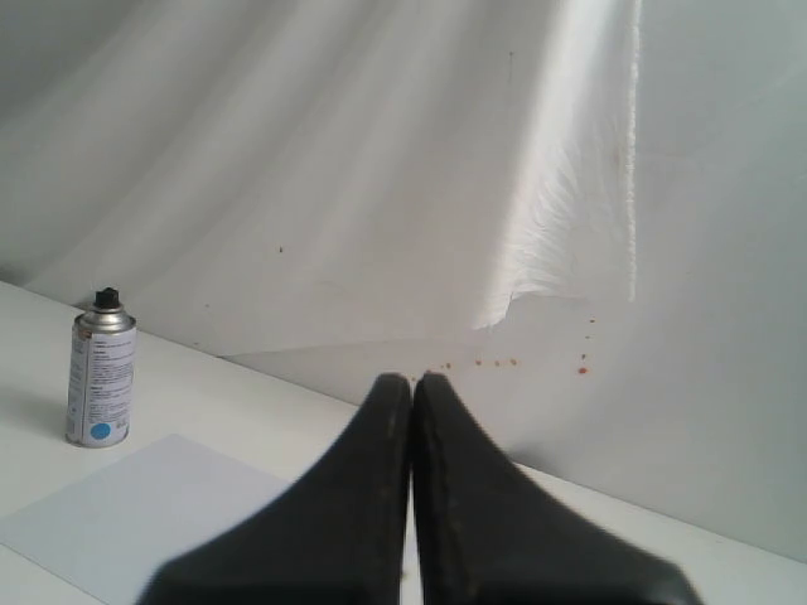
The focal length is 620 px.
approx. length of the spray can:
6.6 in
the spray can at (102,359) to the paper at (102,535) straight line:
6.8 in
